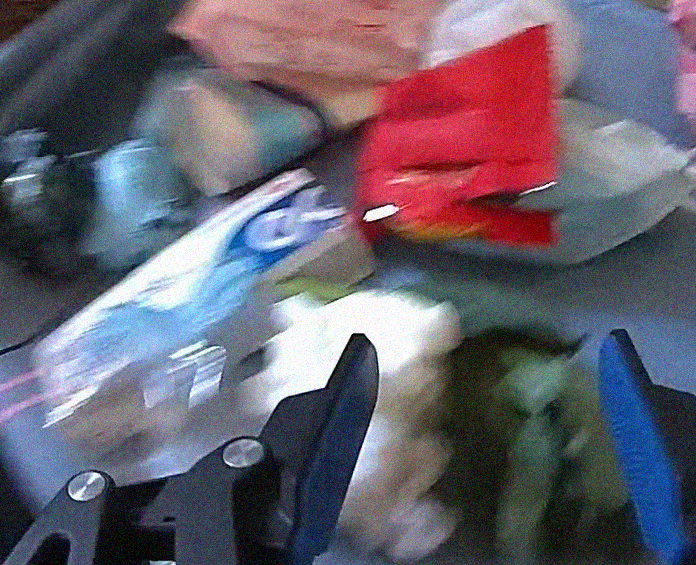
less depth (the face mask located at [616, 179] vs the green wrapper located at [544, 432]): The green wrapper
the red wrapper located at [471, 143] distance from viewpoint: 16.0 centimeters
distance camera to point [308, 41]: 22.2 centimeters
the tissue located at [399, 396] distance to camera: 13.4 centimeters
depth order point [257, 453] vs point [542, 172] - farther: Point [542, 172]
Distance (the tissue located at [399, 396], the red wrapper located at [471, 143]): 7.8 centimeters
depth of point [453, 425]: 14.1 centimeters
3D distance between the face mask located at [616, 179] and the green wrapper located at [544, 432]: 8.1 centimeters
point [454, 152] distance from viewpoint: 16.3 centimeters
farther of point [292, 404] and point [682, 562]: Point [292, 404]
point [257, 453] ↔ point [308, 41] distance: 18.8 centimeters
